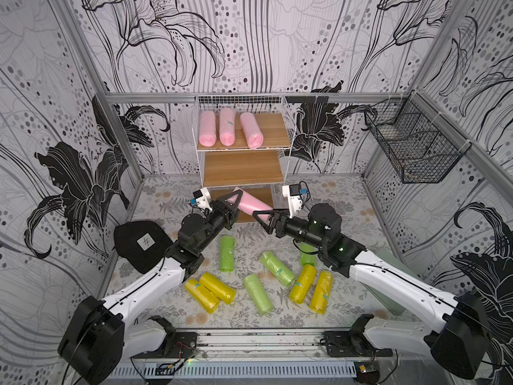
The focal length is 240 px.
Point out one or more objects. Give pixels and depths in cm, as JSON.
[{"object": "black baseball cap", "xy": [135, 241], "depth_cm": 91.5}, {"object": "white slotted cable duct", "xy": [138, 371], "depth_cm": 71.0}]
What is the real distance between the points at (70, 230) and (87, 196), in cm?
13.5
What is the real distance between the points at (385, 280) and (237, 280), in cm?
52.9
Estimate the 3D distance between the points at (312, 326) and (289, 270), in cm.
19.1
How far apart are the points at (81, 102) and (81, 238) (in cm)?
47.1
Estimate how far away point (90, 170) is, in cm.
87.2
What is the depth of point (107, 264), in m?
0.987
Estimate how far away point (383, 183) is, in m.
1.144
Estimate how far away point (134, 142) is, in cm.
111.9
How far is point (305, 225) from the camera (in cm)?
62.0
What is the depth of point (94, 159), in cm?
90.2
